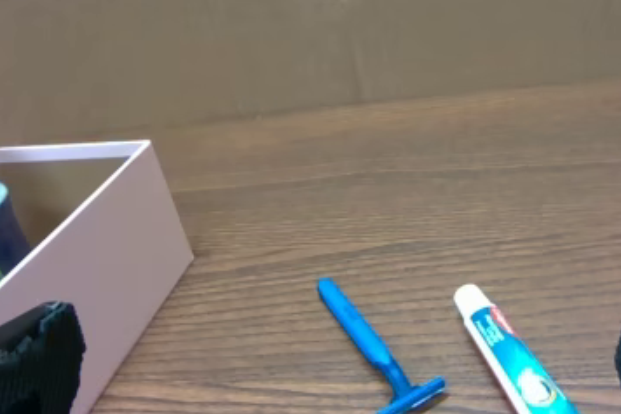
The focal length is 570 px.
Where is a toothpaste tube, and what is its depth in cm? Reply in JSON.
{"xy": [534, 393], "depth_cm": 26.2}
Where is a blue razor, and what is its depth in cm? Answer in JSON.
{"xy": [410, 395], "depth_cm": 28.3}
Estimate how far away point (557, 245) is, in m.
0.38
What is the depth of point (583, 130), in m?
0.51
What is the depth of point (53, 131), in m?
0.72
